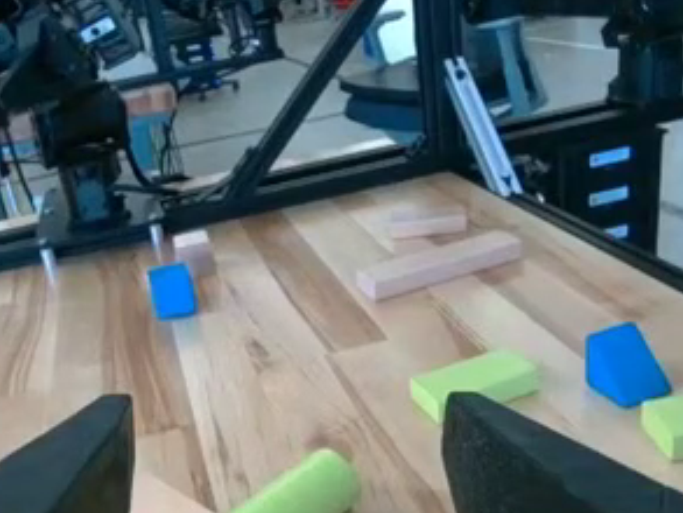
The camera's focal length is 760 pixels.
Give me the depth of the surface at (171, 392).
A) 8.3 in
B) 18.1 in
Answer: B
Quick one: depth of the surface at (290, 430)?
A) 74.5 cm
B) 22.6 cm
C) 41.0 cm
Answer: C
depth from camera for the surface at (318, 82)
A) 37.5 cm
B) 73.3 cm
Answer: B
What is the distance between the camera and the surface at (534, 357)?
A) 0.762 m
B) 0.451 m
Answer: B
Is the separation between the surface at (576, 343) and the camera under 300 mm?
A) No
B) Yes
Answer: A
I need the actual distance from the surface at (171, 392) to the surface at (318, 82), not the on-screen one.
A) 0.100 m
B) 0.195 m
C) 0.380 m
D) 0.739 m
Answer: C
